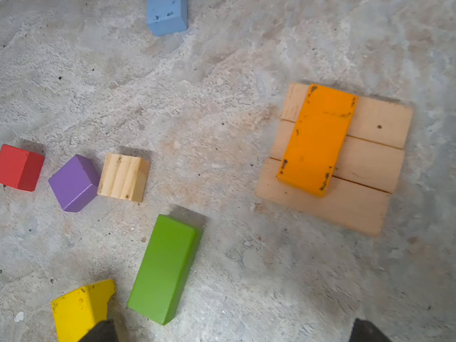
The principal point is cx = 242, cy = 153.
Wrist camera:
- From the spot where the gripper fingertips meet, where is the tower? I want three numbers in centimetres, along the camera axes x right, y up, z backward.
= (6.8, 3.4, -7.0)
